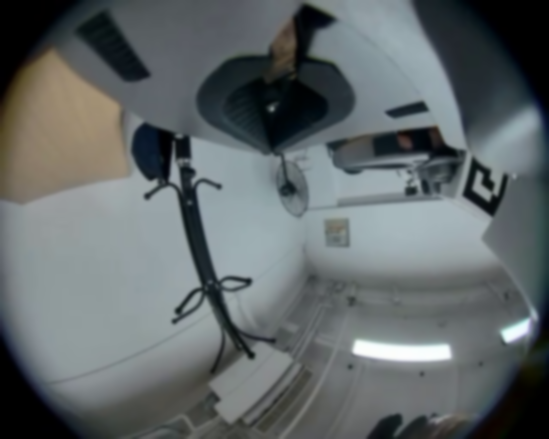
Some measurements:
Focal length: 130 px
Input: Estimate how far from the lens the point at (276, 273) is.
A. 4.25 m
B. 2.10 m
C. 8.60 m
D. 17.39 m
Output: B. 2.10 m
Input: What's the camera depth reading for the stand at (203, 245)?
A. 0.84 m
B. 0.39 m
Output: B. 0.39 m
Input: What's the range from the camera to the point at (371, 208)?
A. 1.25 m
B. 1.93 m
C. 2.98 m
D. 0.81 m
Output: B. 1.93 m
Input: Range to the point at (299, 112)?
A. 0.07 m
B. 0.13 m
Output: A. 0.07 m
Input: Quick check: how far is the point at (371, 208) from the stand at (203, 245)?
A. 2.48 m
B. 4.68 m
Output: A. 2.48 m
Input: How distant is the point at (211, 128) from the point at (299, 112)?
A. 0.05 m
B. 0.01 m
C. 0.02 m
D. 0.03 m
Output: A. 0.05 m
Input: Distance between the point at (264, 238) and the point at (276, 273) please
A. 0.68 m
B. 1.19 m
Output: A. 0.68 m
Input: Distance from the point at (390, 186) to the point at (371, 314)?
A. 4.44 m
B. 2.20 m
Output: B. 2.20 m
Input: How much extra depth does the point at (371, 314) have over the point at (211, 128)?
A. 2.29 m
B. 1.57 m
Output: B. 1.57 m
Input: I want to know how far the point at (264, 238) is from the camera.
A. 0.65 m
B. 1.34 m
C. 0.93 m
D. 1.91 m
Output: D. 1.91 m
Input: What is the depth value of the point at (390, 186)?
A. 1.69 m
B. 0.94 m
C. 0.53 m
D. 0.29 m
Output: A. 1.69 m
